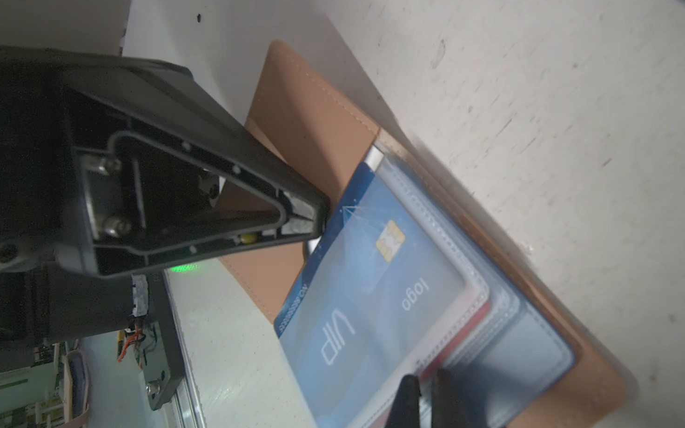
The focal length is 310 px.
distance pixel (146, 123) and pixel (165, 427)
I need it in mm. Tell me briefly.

Somewhere around 293 millimeters.

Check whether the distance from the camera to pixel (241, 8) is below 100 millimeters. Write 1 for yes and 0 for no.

0

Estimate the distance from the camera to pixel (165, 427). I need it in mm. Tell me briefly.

Roughly 308 millimeters from the viewpoint.

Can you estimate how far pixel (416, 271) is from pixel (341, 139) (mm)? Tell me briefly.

Approximately 52 millimeters.

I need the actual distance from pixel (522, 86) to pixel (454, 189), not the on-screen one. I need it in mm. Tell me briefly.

Looks like 32 millimeters.

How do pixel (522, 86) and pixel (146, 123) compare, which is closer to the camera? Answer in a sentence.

Pixel (522, 86) is in front.

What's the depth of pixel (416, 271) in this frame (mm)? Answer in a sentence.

I'd estimate 91 millimeters.

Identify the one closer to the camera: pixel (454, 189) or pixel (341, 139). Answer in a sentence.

That's pixel (454, 189).

